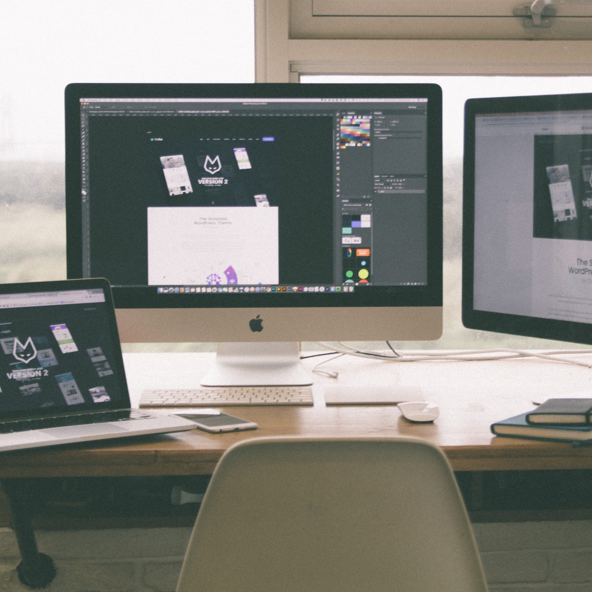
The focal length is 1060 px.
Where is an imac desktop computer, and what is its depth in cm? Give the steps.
Location: (259, 215)
Endpoints: (67, 194), (441, 236)
Apparent size = √((441 - 67)² + (236 - 194)²) = 376 px
Actual size ≈ 64.6 cm
Distance from the camera = focal length · actual size / apparent size = 1060 · 64.6 / 376 = 182.1 cm
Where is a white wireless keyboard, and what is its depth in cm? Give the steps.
Location: (227, 397)
Endpoints: (139, 401), (310, 395)
Apparent size = √((310 - 139)² + (401 - 395)²) = 171 px
Actual size ≈ 28.1 cm
Distance from the camera = focal length · actual size / apparent size = 1060 · 28.1 / 171 = 174.2 cm
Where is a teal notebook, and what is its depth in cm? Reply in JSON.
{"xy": [570, 431], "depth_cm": 149.5}
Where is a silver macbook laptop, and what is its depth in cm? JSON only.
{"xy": [27, 365], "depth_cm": 162.4}
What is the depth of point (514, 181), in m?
1.81
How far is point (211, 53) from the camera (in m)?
2.17
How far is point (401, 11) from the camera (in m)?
2.17
